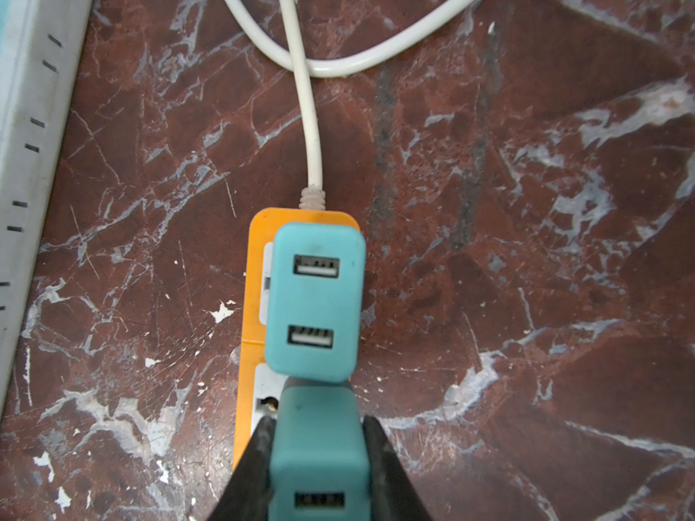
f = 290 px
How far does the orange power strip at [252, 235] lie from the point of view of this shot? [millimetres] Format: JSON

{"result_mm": 125}

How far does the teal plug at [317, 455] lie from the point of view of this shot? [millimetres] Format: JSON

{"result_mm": 69}

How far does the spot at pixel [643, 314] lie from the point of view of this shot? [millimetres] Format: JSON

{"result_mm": 155}

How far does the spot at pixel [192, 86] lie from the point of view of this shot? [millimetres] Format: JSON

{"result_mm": 157}

